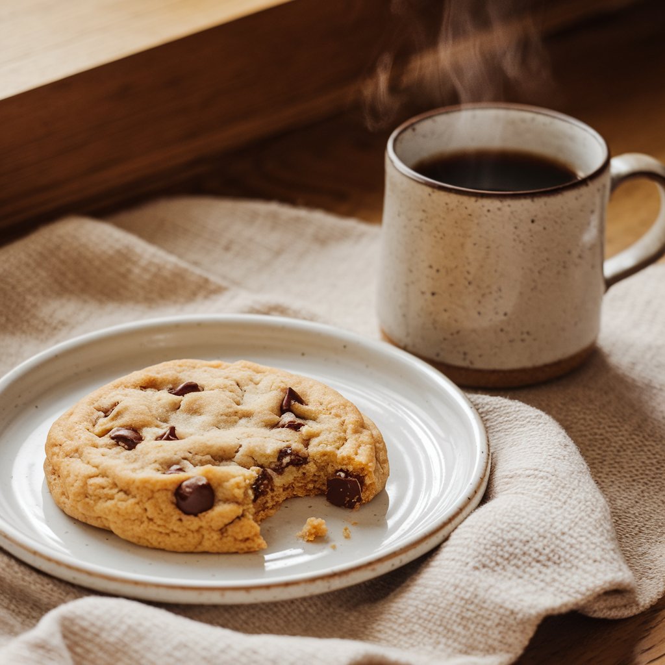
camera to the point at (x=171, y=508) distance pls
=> I'd say 0.433 m.
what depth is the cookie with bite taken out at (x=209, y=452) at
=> The camera is 0.448 m from the cookie with bite taken out at (x=209, y=452).
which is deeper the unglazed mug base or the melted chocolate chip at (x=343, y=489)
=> It's the unglazed mug base.
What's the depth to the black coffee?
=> Roughly 0.552 m.
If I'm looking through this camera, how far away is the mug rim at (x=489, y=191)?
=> The depth is 0.496 m.
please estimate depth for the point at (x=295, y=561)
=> Close to 0.438 m.
